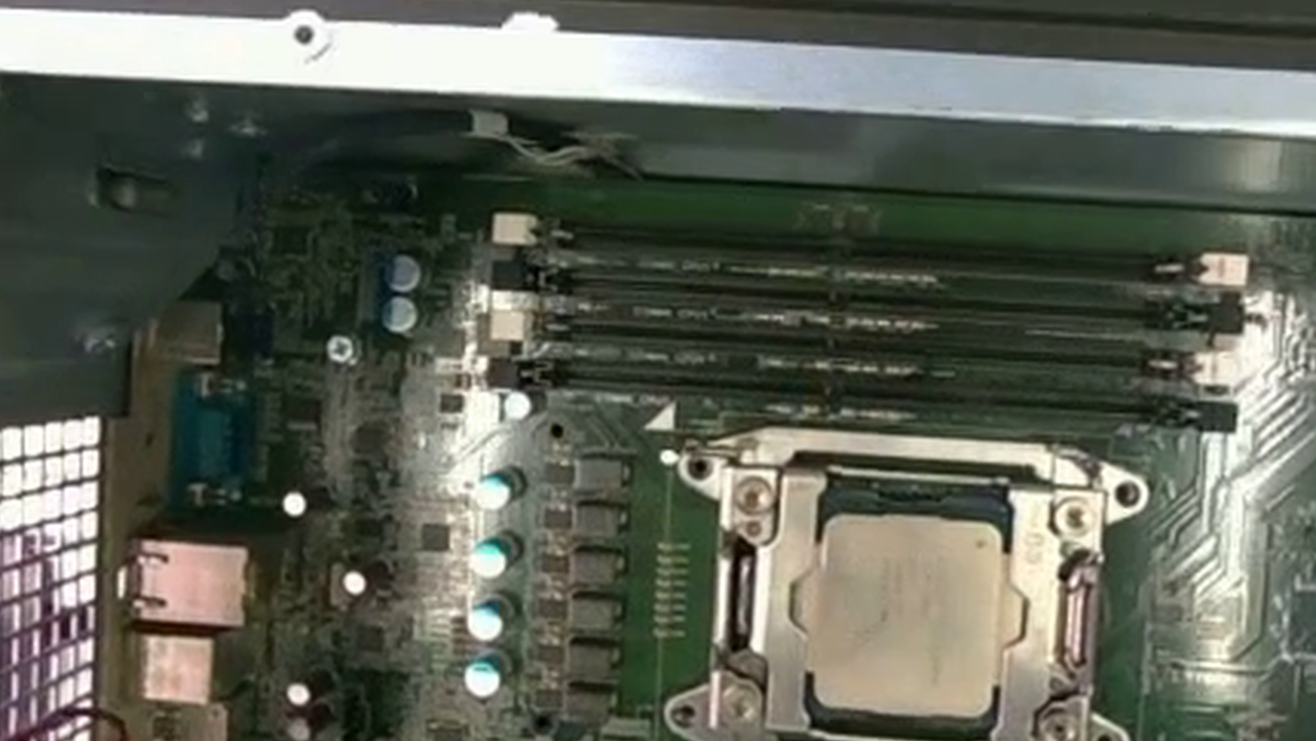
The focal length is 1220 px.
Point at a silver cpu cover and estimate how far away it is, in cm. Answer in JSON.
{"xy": [904, 574], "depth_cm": 26.1}
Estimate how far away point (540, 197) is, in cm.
26.9
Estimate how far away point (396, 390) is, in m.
0.273
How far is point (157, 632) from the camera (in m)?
0.248
